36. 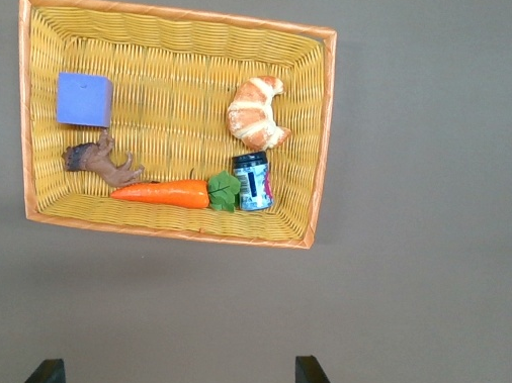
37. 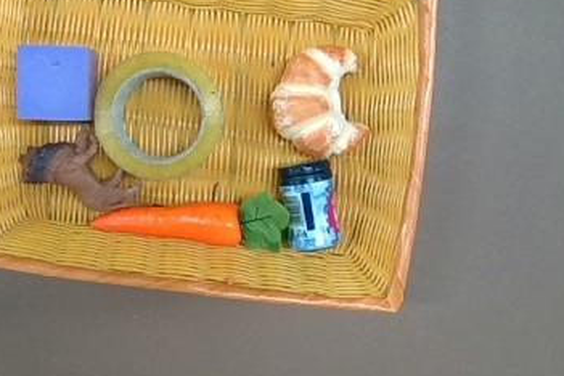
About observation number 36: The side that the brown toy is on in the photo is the left.
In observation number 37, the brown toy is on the left.
